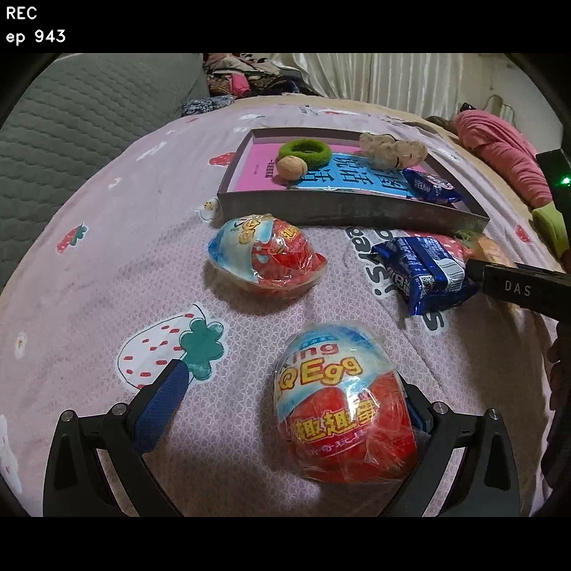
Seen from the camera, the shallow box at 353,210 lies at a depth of 176 millimetres.
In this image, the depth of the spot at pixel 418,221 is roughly 177 millimetres.
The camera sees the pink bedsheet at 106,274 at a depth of 148 millimetres.
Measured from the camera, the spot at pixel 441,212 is 164 millimetres away.
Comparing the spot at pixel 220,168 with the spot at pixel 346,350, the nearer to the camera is the spot at pixel 346,350.
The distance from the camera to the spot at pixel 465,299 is 121 millimetres.
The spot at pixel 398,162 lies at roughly 232 millimetres from the camera.
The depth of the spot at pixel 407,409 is 64 millimetres.
